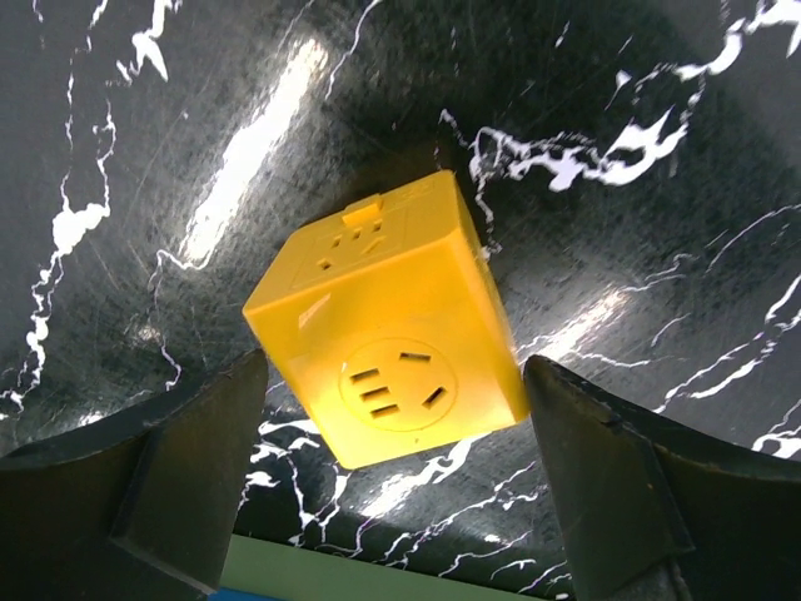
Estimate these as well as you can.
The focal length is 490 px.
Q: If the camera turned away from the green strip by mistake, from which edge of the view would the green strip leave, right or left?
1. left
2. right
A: 1. left
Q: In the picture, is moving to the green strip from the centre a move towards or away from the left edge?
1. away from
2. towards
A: 2. towards
